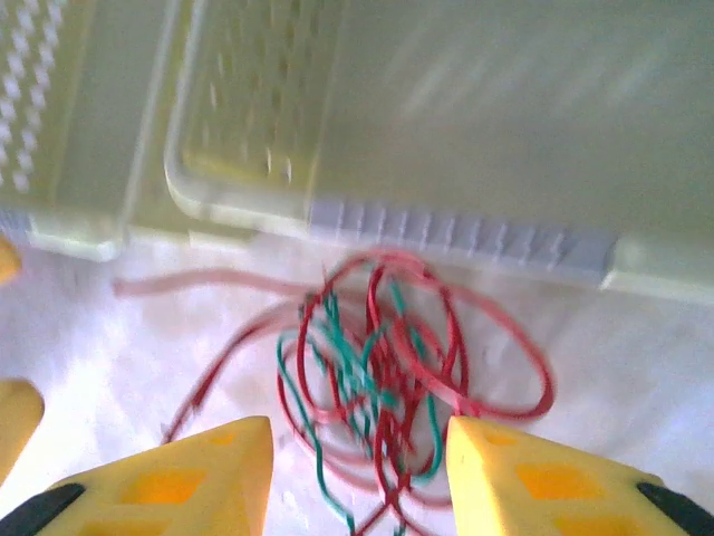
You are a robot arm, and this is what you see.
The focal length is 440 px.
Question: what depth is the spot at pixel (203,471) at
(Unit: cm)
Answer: 6.9

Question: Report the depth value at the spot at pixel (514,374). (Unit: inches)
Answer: 7.0

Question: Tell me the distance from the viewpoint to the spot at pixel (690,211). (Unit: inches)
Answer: 6.2

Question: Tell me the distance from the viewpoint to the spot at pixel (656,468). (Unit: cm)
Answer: 15.6

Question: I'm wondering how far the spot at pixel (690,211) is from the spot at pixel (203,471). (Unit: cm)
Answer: 17.7

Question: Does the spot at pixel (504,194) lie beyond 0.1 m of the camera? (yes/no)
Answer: Yes.

